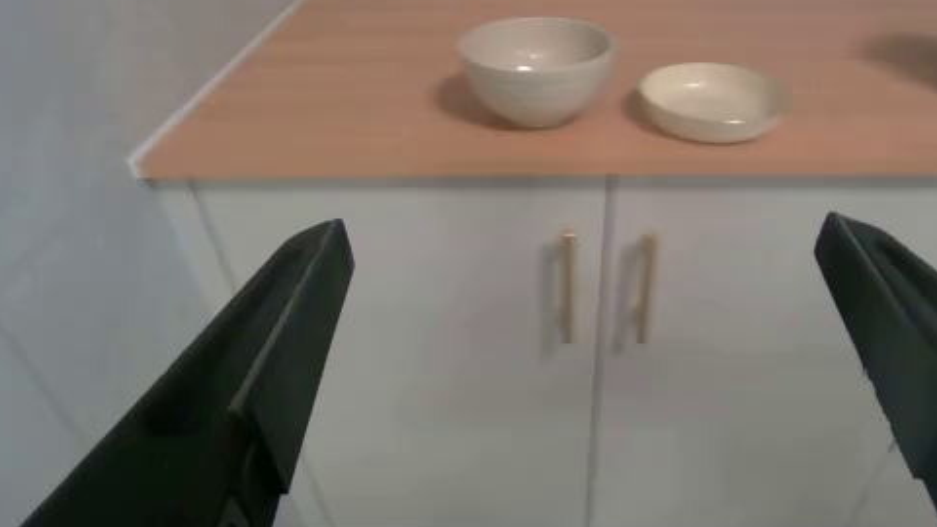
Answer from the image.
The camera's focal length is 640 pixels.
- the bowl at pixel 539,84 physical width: 124 millimetres.
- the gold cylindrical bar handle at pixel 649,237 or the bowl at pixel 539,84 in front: The bowl.
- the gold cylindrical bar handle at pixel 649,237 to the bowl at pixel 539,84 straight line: 182 millimetres.
